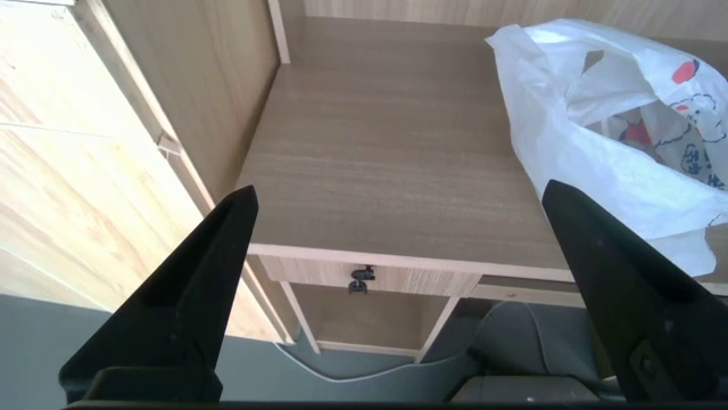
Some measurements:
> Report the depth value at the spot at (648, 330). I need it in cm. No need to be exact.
8
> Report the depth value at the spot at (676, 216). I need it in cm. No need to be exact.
31
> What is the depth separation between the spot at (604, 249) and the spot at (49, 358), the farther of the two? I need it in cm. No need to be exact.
94
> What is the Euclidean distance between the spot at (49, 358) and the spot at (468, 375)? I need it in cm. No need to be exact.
114
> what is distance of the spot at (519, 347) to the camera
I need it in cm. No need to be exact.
102
